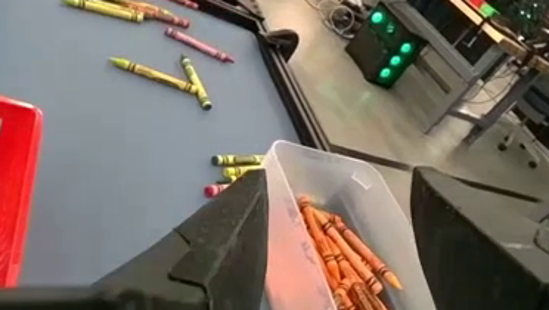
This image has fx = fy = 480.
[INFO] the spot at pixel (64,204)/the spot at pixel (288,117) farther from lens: spot at pixel (288,117)
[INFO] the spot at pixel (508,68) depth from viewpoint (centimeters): 358
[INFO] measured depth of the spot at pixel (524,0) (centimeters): 353
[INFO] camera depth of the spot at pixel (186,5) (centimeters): 66
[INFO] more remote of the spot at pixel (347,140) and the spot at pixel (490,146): spot at pixel (490,146)
